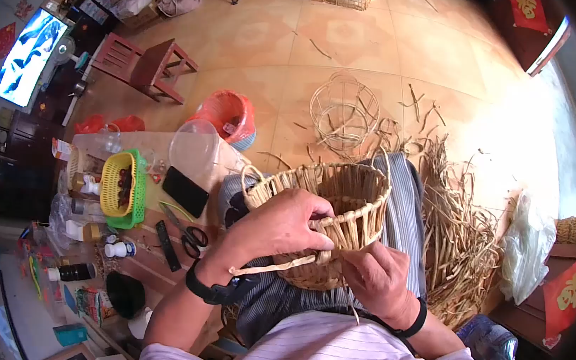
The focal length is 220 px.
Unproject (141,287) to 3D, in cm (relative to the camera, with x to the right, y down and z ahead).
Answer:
(-47.6, 35.8, 52.6)

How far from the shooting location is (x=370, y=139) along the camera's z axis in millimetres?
876

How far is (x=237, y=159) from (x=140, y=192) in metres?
0.317

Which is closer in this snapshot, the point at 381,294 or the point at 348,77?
the point at 381,294

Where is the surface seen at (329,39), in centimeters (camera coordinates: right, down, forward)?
(24.7, -78.6, 101.8)

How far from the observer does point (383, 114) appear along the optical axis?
0.895 metres

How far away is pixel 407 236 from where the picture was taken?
0.372 meters

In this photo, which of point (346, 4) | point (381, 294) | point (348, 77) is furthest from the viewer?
point (346, 4)

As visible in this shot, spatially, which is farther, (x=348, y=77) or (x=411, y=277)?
(x=348, y=77)

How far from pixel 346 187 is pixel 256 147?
580mm

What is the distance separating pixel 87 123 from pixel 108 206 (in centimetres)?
152.6

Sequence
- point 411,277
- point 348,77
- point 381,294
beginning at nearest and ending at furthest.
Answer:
point 381,294, point 411,277, point 348,77

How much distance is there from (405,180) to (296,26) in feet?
3.780

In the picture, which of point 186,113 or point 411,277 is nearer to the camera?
point 411,277

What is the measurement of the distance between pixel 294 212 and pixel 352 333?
208 mm

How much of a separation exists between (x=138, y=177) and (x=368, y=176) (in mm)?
613

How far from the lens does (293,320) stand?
32.0 cm

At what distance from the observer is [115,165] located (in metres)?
0.570

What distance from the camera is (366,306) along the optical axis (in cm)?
25.6

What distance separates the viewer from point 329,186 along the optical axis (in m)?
0.526

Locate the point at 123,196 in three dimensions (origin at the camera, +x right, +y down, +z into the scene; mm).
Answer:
(-537, 56, 560)

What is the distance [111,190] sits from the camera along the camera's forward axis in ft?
1.829

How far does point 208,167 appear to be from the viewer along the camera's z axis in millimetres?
539
